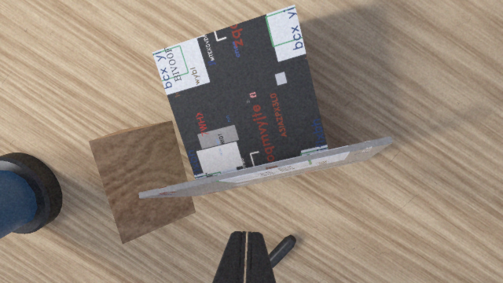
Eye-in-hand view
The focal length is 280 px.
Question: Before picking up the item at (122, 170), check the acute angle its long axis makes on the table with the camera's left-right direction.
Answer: Around 79 deg.

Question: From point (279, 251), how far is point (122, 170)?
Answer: Around 168 millimeters.

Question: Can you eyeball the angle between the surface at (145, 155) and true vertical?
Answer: Around 49 deg.

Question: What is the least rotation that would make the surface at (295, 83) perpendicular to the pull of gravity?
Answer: Around 0 deg.

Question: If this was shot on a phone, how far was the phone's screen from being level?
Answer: Around 16 deg.

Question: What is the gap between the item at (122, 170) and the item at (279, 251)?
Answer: Around 87 millimeters.

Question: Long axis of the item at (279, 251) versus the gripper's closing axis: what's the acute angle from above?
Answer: Around 55 deg.

